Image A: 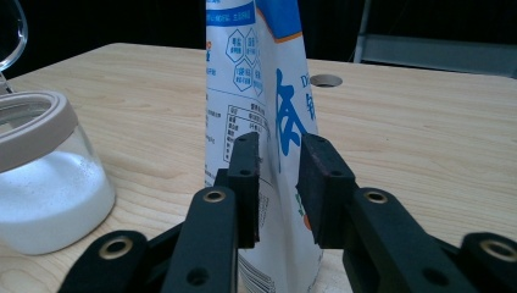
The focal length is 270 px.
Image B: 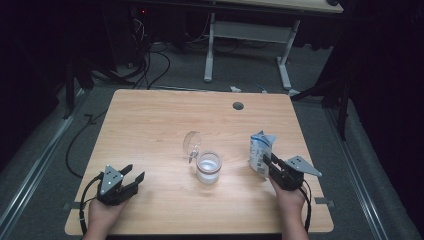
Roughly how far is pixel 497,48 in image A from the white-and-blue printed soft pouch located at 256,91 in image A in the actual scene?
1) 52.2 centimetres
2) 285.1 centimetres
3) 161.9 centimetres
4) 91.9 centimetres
3
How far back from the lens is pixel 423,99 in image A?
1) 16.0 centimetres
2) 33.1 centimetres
2
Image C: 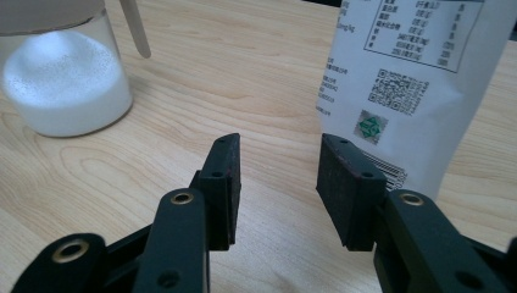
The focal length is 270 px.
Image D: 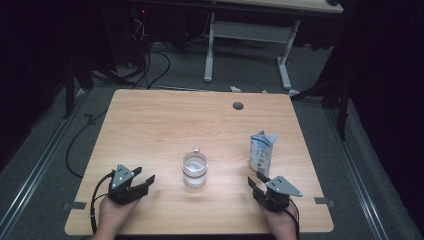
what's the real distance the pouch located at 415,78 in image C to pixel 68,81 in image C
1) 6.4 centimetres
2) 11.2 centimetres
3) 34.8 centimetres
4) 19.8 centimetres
4
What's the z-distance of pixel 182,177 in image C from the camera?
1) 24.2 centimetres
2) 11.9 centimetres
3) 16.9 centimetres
3
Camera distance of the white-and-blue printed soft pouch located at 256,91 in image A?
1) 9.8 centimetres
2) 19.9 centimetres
1
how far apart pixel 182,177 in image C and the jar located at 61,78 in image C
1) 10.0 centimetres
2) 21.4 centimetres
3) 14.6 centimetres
1
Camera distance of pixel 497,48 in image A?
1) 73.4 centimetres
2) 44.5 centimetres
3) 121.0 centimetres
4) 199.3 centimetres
3
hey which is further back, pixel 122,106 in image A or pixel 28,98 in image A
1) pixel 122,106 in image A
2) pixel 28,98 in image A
1
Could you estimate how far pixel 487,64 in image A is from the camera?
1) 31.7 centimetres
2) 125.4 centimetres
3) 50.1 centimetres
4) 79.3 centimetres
2
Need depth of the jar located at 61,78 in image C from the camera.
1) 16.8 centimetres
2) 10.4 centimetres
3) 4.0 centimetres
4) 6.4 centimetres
1
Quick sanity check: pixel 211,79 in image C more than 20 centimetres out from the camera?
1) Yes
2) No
1
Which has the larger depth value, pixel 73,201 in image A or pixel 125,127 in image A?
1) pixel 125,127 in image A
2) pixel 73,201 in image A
1
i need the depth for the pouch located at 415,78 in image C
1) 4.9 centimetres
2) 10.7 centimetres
2
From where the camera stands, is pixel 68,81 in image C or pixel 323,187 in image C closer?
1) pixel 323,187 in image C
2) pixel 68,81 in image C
1
